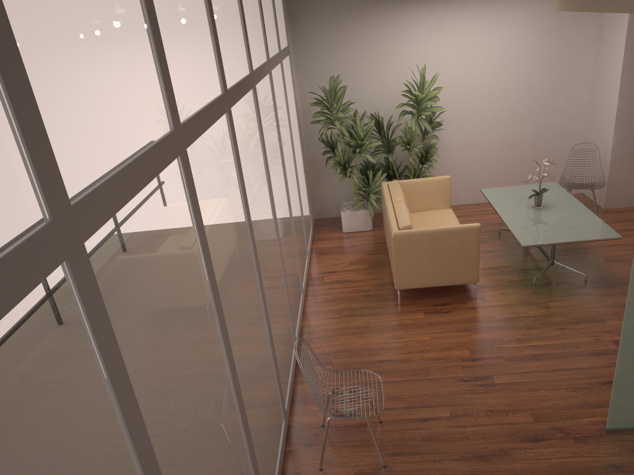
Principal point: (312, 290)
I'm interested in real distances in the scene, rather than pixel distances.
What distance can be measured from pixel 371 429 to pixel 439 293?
252 centimetres

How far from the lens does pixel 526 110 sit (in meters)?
7.50

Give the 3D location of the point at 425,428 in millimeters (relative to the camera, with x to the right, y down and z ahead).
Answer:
(830, 1023, 4053)

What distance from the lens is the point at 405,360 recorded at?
15.9 ft

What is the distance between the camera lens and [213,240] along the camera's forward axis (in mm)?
2596

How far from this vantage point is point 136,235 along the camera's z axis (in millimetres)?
1719

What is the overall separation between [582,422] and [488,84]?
5.09 metres

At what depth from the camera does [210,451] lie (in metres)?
2.29

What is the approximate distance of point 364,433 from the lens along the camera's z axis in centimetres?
408

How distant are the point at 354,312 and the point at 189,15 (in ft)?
12.0

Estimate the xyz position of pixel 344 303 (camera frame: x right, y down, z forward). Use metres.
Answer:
(0.34, 0.15, 5.89)

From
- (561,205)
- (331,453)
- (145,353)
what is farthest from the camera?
(561,205)

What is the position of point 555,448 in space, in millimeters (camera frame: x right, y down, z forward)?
(1656, 1077, 3732)

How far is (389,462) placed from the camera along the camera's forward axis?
12.5 ft

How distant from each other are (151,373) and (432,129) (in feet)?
21.0

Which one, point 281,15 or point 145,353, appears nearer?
point 145,353

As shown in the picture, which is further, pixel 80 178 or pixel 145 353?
pixel 145 353

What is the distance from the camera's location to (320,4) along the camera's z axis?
702 cm

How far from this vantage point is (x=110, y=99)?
1.61 metres

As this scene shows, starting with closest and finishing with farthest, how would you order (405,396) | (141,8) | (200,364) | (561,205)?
(141,8), (200,364), (405,396), (561,205)

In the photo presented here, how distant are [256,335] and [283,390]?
3.21ft

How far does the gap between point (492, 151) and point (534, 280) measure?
2801 mm

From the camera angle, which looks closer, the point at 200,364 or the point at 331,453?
the point at 200,364
